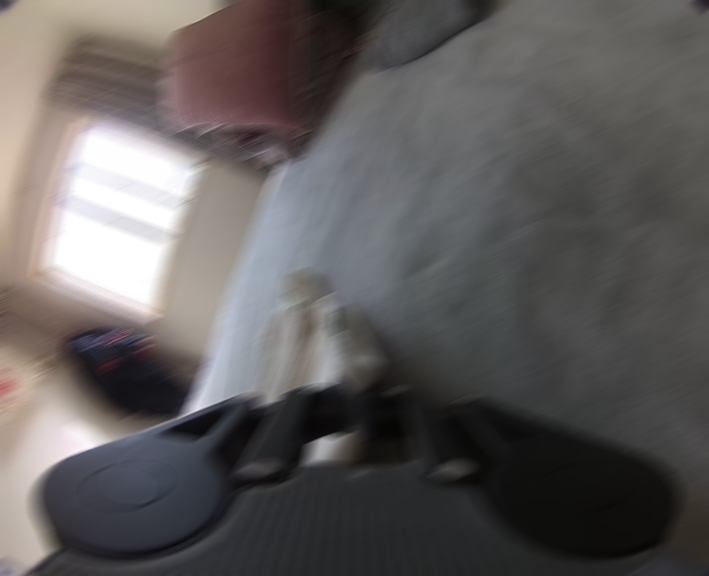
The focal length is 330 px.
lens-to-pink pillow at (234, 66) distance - 57.9 cm.
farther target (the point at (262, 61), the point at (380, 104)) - The point at (262, 61).
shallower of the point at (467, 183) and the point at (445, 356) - The point at (445, 356).
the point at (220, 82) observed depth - 61.7 cm.
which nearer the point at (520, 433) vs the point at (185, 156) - The point at (520, 433).
